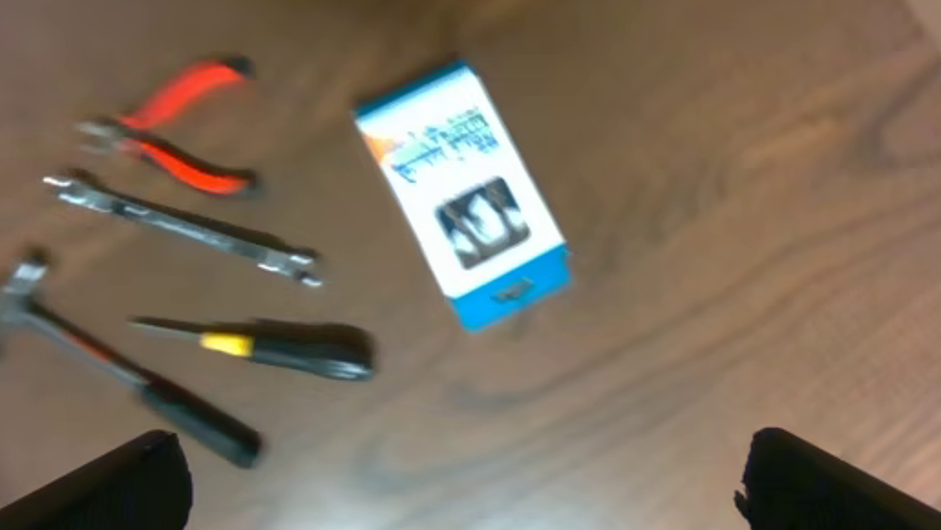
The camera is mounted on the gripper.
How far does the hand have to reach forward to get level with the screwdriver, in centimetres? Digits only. 22.2
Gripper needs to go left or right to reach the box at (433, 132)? left
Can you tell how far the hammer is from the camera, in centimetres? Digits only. 34.7
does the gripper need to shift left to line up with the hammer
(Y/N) Y
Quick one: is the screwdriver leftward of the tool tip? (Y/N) Y
